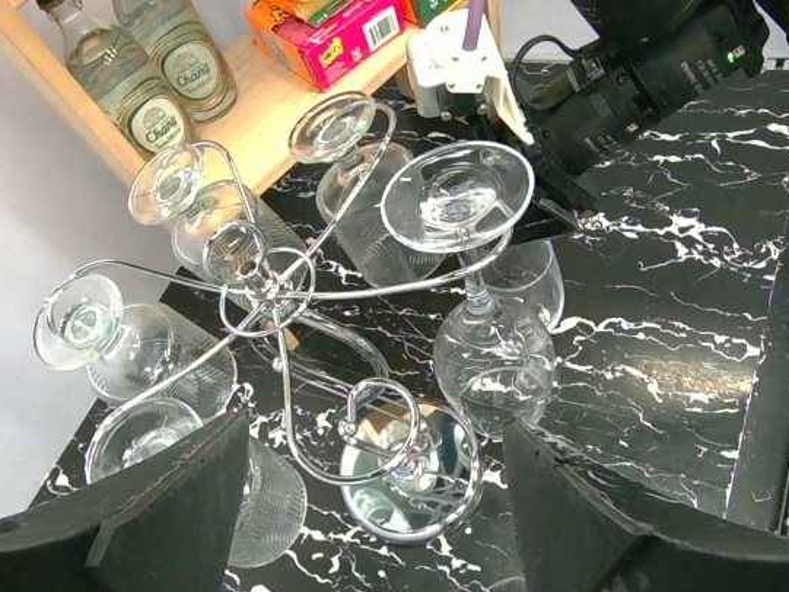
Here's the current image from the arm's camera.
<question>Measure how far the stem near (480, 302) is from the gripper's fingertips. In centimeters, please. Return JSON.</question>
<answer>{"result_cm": 19.0}</answer>
